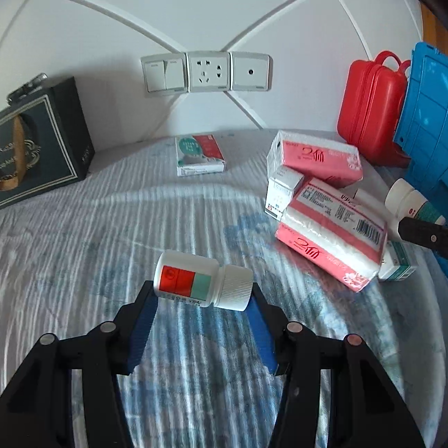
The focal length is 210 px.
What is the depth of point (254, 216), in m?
0.250
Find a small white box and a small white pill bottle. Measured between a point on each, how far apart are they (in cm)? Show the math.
Small white box: at (285, 181), depth: about 20.0 cm
Small white pill bottle: at (189, 278), depth: about 10.1 cm
Offset in the image plane: about 11.9 cm
Depth offset = 20.0 - 10.1 = 9.9 cm
Straight-line distance = sqrt(offset in the image plane^2 + depth offset^2) = sqrt(11.9^2 + 9.9^2) = 15.5 cm
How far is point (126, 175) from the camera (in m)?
0.319
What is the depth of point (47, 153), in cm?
26.1
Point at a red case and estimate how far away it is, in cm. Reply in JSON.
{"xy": [362, 130], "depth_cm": 30.1}
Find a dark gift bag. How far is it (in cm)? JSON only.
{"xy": [35, 147], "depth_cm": 24.3}
